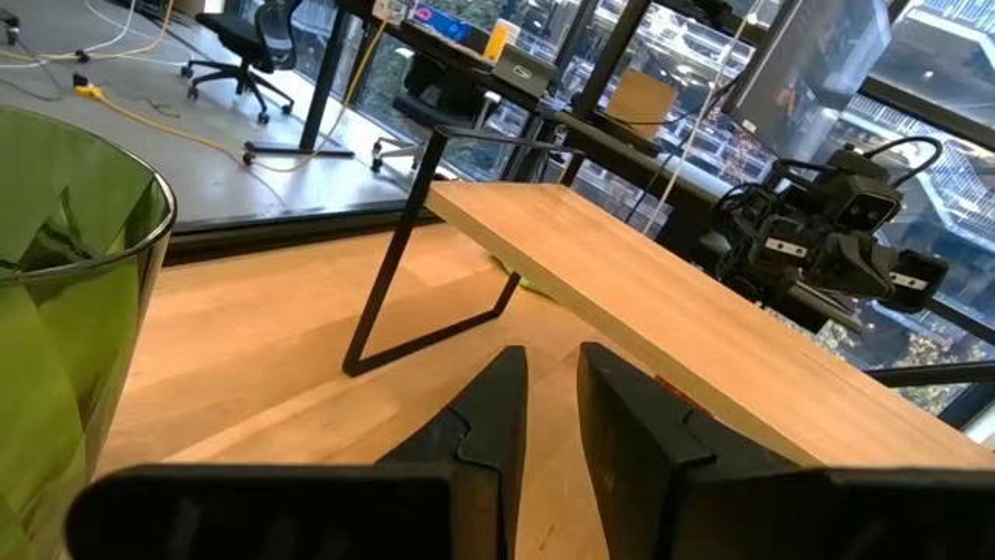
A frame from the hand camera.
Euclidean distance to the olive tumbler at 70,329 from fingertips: 11.2 centimeters.
